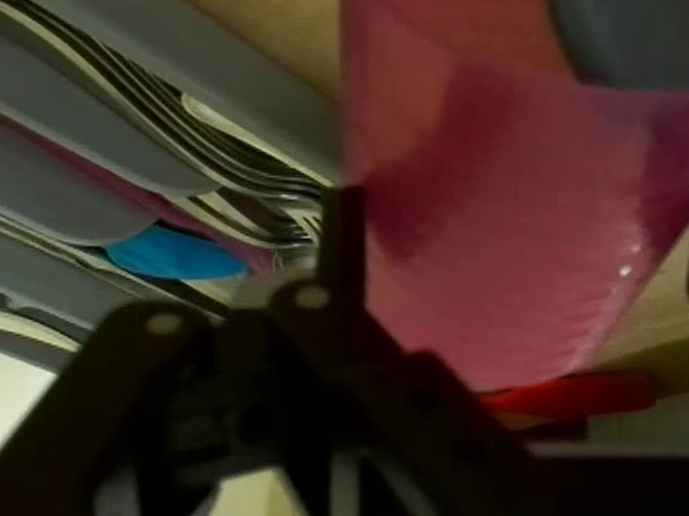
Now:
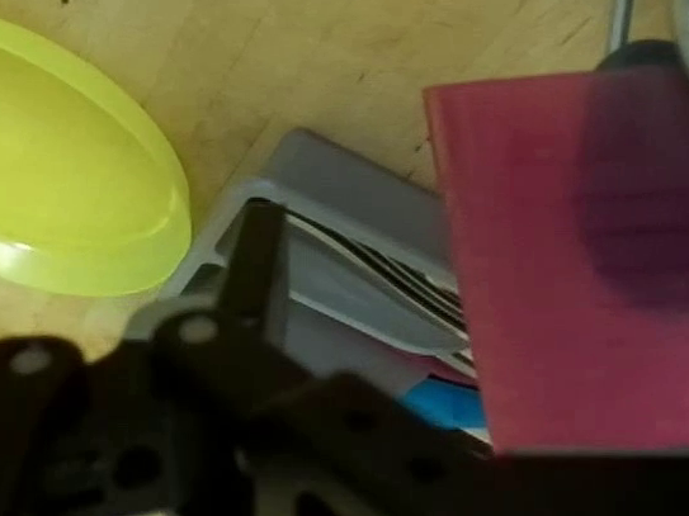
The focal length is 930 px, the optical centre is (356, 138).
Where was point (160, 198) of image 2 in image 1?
out of view
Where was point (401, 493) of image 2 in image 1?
on the gripper
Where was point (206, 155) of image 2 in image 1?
out of view
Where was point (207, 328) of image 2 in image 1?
on the gripper
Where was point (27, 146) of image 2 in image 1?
out of view
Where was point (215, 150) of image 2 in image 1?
out of view
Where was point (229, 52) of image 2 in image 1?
out of view
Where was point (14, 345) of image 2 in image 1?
on the gripper
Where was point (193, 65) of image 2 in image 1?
out of view
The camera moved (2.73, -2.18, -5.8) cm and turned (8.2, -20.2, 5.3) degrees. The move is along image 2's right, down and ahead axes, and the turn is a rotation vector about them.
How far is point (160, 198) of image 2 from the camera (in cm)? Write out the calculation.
Same point in image 1: out of view, so can't triangulate
Estimated depth ≈ 43.1 cm
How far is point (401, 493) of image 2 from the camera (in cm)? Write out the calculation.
Same point in image 1: it moves with the camera, so can't triangulate
Estimated depth ≈ 8.1 cm
